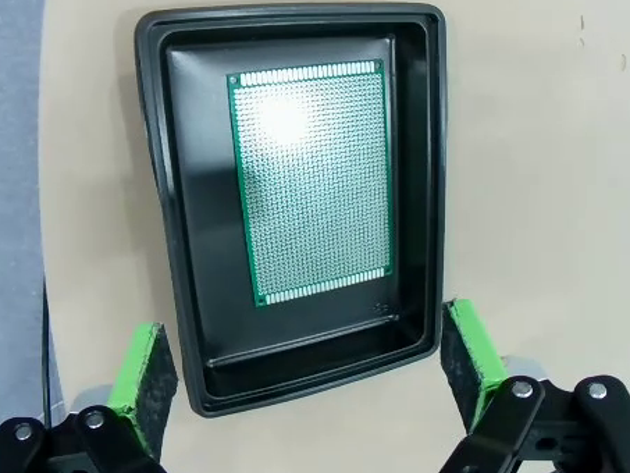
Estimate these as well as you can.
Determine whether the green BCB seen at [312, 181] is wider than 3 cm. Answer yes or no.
Yes.
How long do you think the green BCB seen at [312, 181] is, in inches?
around 4.6 in
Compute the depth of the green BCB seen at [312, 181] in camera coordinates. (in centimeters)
Depth: 24.9 cm.
